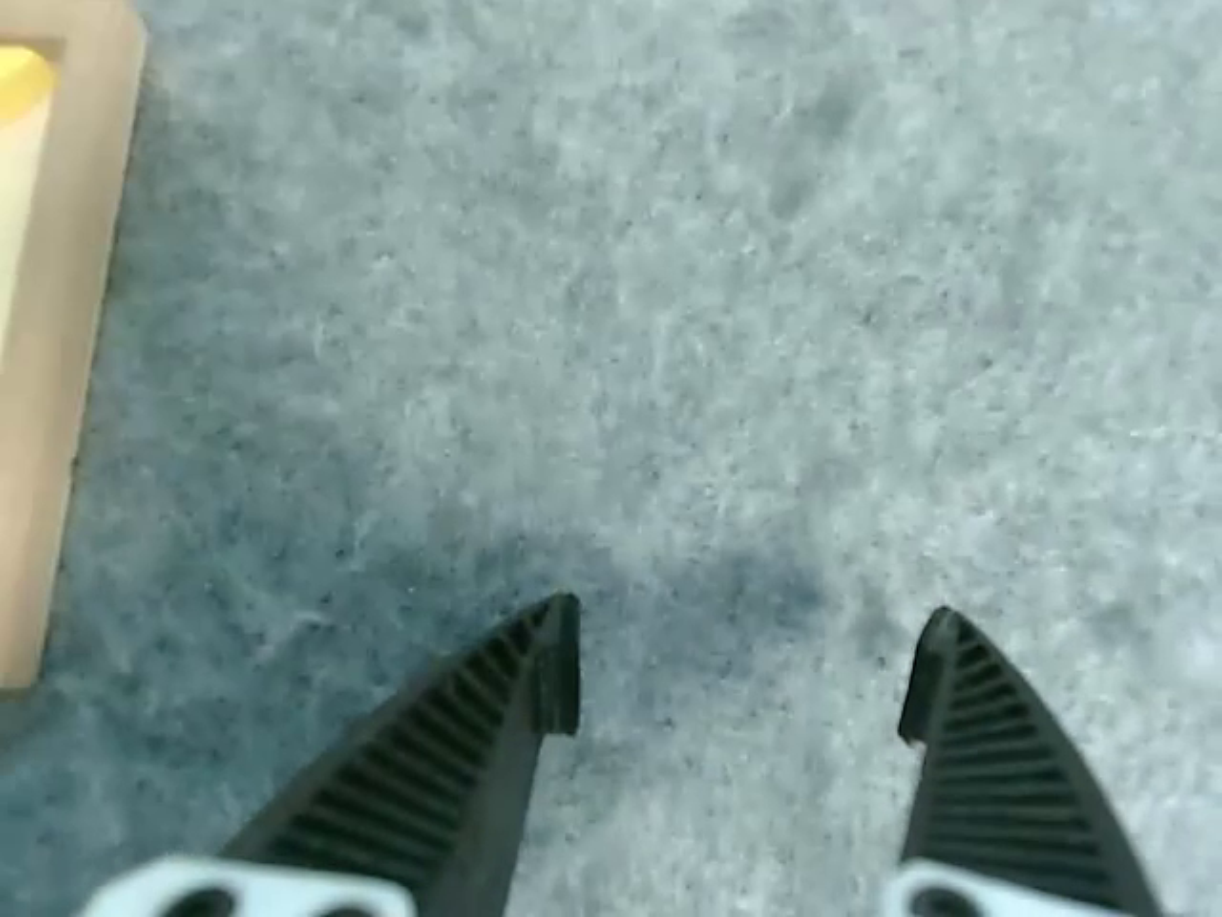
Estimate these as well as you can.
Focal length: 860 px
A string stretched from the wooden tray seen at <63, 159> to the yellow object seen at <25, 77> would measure 2.0 cm.
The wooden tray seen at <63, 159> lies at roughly 15.0 cm from the camera.
